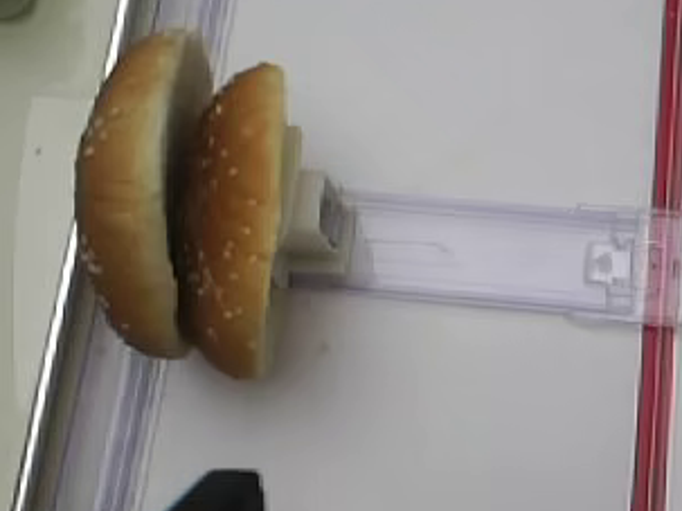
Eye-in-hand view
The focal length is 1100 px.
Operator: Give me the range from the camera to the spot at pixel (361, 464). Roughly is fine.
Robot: The spot at pixel (361, 464) sits about 35 centimetres away.
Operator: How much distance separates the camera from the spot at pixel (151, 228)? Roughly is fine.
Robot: Estimated at 29 centimetres.
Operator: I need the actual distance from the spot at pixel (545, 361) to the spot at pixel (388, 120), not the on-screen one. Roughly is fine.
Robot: My estimate is 10 centimetres.
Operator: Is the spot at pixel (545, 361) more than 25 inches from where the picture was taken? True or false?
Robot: false
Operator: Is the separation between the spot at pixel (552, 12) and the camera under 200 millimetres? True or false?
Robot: false
